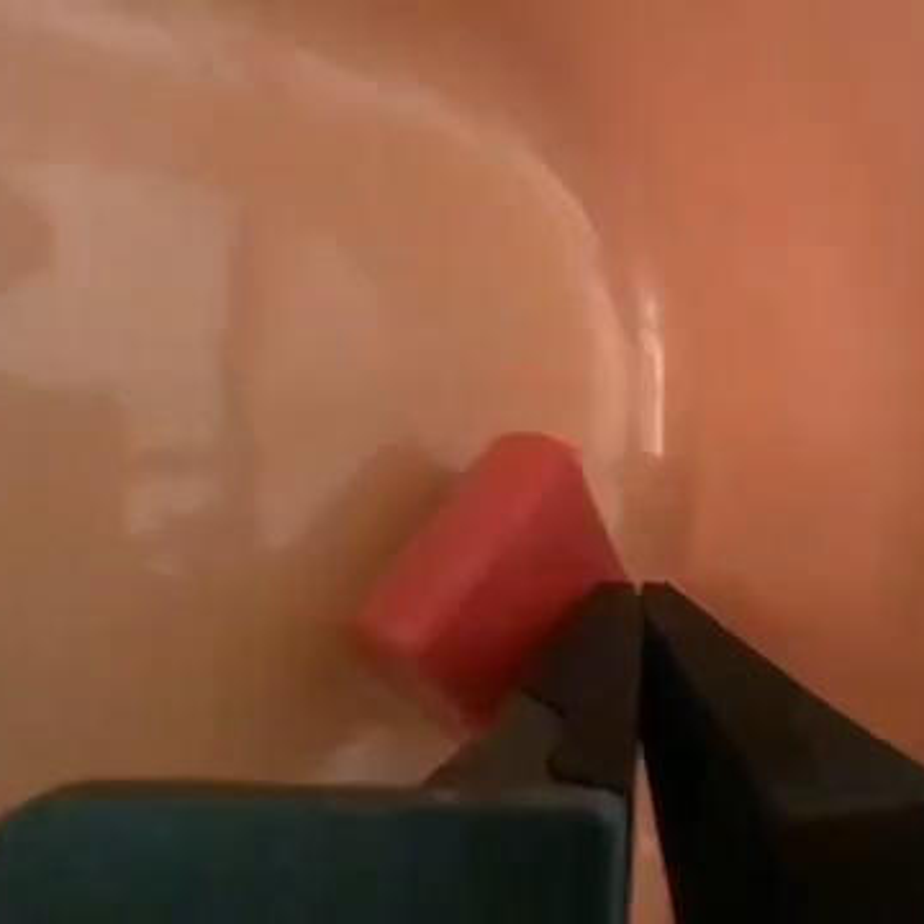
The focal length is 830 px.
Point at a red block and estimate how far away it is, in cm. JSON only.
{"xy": [486, 581], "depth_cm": 9.5}
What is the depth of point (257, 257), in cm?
10.4
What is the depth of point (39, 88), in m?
0.09
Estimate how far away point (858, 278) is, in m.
0.11
